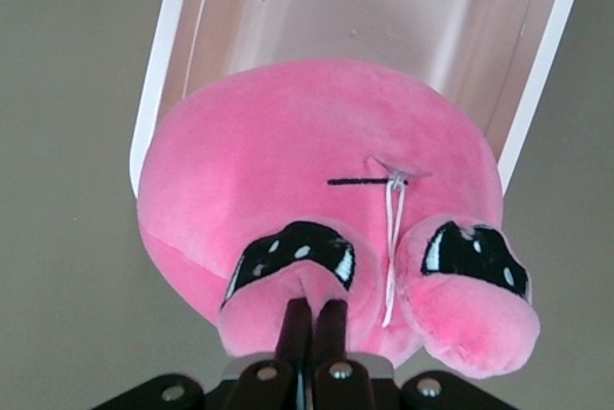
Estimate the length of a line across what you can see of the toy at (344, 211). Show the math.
True size ≈ 14.0 cm
Opposite edges: (140, 193), (497, 226)
Size in pixels = √((497 - 140)² + (226 - 193)²) = 359 px
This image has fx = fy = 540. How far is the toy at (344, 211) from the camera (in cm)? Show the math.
Depth = focal length × true size / size in pixels = 540 × 14.0 / 359 = 21.1 cm
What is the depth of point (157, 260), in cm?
21.1
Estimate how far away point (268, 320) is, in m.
0.154
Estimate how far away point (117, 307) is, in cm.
50.2
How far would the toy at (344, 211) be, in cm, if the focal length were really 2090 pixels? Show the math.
Depth = focal length × true size / size in pixels = 2090 × 14.0 / 359 = 81.5 cm
